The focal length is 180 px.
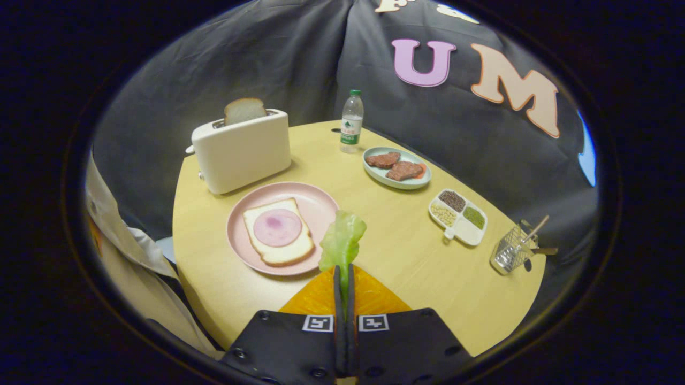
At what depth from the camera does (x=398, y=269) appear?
276 millimetres

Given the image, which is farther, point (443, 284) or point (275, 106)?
point (275, 106)

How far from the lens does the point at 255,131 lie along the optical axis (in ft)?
0.99

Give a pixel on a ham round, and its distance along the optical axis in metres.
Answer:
(276, 228), 0.269 metres

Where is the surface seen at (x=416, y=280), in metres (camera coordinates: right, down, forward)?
(0.121, 0.163, 0.257)

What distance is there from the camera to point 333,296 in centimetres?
9.4

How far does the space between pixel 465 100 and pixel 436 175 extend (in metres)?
0.34

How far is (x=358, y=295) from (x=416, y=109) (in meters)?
0.72

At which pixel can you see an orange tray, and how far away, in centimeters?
[374,296], 9.2 centimeters

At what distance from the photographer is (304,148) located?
568 mm

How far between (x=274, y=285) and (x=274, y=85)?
931 mm

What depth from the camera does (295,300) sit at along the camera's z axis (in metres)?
0.09

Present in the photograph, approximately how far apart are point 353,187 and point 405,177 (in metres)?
0.15

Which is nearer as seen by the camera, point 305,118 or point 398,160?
point 398,160

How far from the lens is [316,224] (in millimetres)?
315

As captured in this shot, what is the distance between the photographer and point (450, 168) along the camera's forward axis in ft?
1.91

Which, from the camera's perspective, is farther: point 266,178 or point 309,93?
point 309,93

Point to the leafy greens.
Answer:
[341,240]

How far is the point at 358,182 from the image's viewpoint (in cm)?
44.6

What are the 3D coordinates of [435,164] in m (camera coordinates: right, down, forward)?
(0.355, -0.158, 0.626)
